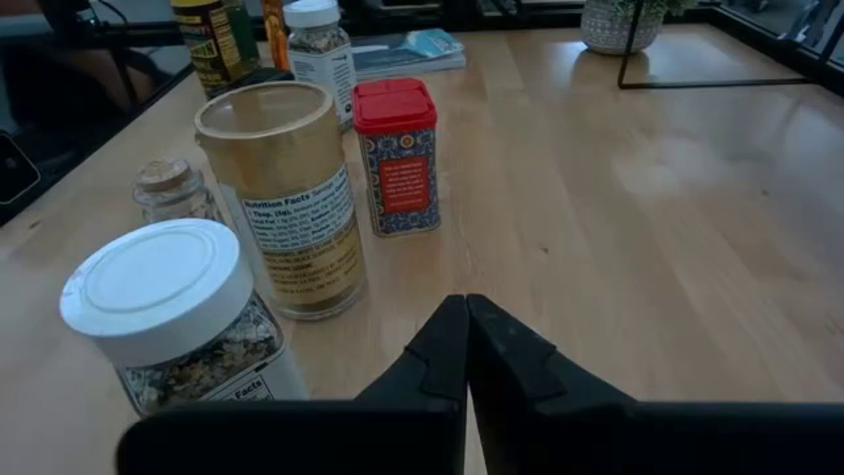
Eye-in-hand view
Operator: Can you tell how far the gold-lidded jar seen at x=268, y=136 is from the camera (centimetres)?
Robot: 16 cm
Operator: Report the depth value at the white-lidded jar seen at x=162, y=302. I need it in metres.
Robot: 0.10 m
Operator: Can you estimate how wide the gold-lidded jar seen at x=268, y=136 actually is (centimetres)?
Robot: 5 cm
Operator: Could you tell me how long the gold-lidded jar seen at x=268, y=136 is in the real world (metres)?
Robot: 0.12 m
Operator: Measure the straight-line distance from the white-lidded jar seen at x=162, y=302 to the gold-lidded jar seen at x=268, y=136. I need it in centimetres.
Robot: 8 cm
